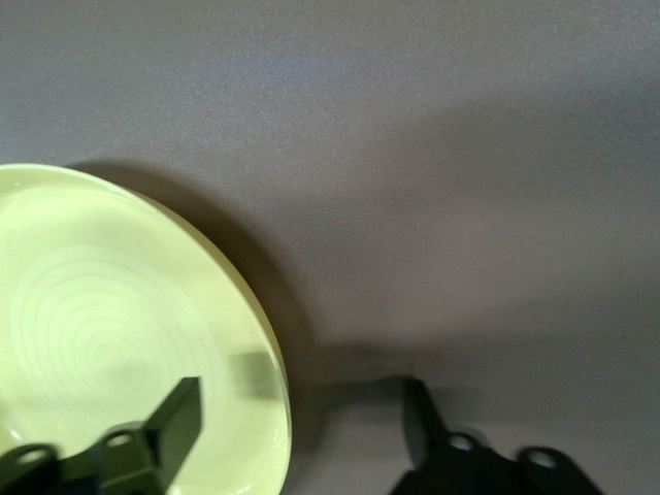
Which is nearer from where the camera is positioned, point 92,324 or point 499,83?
point 499,83

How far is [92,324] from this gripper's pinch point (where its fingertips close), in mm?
99

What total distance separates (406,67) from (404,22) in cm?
1.2

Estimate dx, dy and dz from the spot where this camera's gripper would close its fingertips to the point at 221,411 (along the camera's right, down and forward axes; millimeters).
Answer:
(-37, 9, 5)

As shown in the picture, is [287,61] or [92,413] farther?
[92,413]

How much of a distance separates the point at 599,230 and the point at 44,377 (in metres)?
0.240

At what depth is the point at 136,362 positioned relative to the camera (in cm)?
17.4

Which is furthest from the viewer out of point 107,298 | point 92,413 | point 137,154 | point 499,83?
point 92,413

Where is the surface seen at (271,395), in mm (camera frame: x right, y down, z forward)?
(-24, 58, 158)

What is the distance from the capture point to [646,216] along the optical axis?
0.374 ft

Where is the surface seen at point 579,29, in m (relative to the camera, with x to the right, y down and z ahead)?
(0.066, -0.059, 0.105)

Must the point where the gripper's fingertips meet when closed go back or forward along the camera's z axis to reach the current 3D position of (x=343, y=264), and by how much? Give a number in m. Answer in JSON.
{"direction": "back", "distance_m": 0.024}

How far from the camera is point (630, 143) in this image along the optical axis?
11.0cm

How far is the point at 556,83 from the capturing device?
4.32 inches

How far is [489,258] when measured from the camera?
128mm

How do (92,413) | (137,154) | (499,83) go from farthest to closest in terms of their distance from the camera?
(92,413), (137,154), (499,83)

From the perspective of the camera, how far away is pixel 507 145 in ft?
0.384

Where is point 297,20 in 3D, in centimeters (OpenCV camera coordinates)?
(-1.1, -7.0, 12.1)

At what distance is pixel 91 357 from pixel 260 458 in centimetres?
8.9

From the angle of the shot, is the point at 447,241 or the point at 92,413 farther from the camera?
the point at 92,413

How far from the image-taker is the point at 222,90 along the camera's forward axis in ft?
0.434

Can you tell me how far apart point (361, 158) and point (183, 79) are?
67 mm

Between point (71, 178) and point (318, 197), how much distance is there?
0.292ft

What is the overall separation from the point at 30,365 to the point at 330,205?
17.0cm

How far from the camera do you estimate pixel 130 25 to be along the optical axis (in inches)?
5.24

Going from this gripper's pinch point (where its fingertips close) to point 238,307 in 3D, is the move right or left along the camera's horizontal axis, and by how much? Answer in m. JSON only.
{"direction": "left", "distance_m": 0.024}

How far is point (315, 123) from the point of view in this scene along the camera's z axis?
12.8cm
